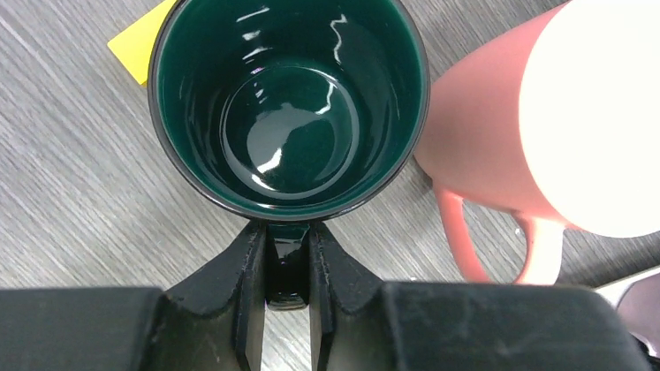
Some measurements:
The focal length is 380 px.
> is the mug at (542,144) left or right of the small yellow block at (131,46) in this picture?
right
> Which way in the image, up or down, should the robot move the small yellow block at (131,46) to put it at the mug at (542,144)?
down
> In comparison to the mug at (542,144), how is the small yellow block at (131,46) placed relative to the camera: farther or closer?
farther
